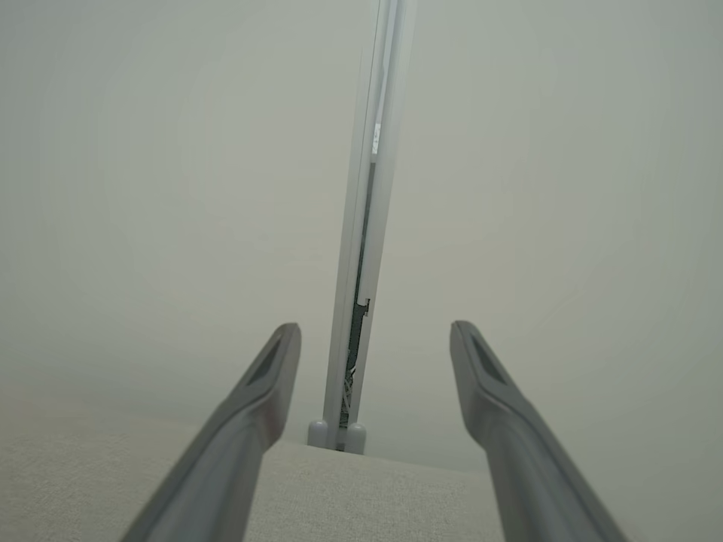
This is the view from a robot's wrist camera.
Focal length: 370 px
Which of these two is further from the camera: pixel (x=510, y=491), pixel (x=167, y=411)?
Pixel (x=167, y=411)
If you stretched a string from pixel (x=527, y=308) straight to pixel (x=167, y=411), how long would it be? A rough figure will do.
72 centimeters
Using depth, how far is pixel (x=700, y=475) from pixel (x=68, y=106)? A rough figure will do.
134 centimeters
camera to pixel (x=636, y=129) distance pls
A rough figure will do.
58 centimeters
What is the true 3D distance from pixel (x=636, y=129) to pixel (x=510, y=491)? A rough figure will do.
71 centimeters
